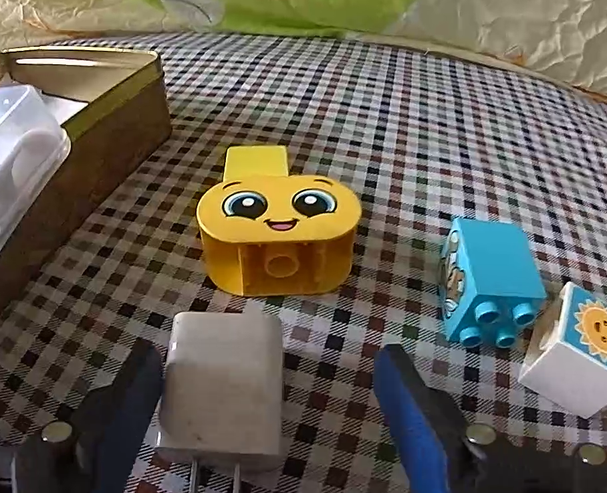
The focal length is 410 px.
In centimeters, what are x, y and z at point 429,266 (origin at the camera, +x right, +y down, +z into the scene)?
(5.7, 0.9, 17.9)

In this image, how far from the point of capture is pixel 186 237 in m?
0.183

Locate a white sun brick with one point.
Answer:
(581, 352)

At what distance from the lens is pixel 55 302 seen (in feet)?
0.501

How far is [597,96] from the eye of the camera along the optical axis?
12.71 inches

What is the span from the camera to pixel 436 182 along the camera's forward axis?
219mm

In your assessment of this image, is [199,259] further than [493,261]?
Yes

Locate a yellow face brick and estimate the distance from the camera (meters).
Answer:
[277, 227], 0.146 meters

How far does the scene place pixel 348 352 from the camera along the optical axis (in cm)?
14.7

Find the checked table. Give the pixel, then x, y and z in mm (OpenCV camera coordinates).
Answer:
(462,117), at (118, -93, 275)

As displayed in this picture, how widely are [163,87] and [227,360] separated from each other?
0.175 metres

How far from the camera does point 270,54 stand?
333 millimetres

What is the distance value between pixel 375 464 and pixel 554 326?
0.079m

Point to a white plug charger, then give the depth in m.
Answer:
(221, 392), 0.110 m

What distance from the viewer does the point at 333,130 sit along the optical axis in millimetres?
252

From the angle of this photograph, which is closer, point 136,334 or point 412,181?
point 136,334

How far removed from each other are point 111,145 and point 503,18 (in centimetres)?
34.3

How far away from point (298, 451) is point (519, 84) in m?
0.359

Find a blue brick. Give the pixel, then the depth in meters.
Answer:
[489, 278], 0.135 meters

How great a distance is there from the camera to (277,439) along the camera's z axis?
0.104 meters

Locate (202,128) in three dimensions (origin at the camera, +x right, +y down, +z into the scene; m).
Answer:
(-0.063, -0.075, 0.250)

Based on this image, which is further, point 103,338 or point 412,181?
point 412,181
